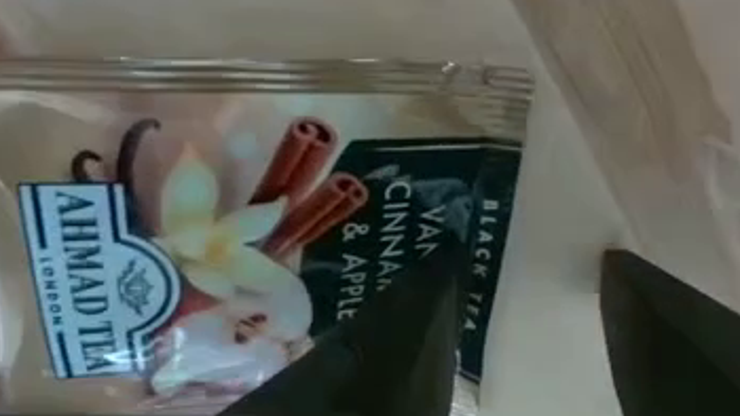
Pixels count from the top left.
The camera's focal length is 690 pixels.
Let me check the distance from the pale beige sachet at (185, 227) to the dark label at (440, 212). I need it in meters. About 0.031 meters apart.
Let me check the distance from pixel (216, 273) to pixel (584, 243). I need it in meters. About 0.048 meters apart.
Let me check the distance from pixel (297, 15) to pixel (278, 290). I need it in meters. About 0.035 meters apart.
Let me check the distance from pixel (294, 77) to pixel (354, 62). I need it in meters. About 0.007 meters apart.
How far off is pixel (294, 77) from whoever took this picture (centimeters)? Estimated at 8.0 centimeters.
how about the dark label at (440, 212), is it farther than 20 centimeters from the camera no
